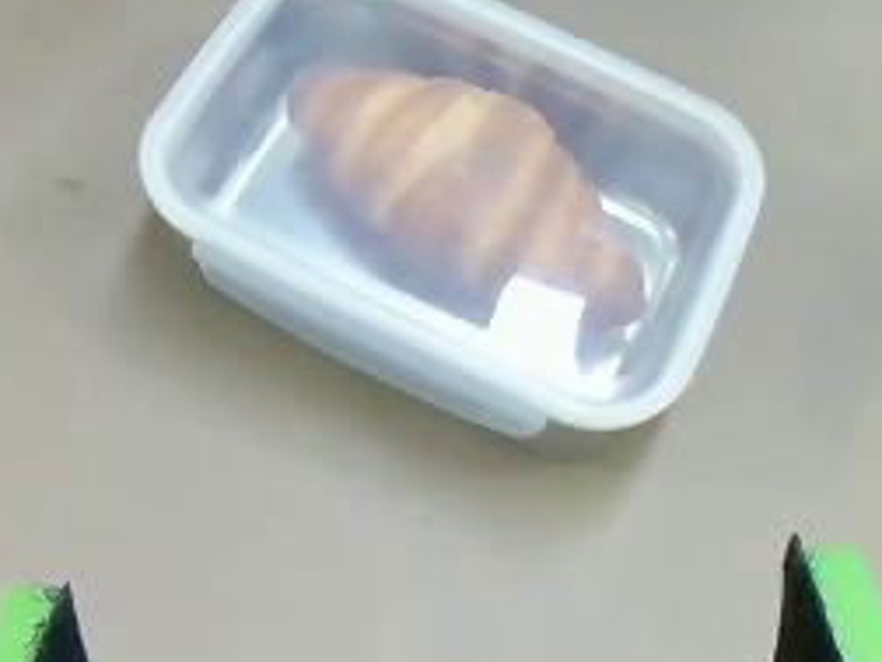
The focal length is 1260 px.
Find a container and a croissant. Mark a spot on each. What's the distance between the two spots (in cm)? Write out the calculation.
Container: pixel (330, 197), depth ≈ 47.3 cm
Croissant: pixel (456, 173), depth ≈ 47.4 cm
Offset across the image ≈ 4.8 cm
Depth offset = 47.4 - 47.3 = 0.1 cm
Straight-line distance = sqrt(offset across the image^2 + depth offset^2) = sqrt(4.8^2 + 0.1^2) = 4.8 cm
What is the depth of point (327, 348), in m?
0.444
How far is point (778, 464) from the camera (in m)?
0.448
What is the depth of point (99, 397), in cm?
42.5
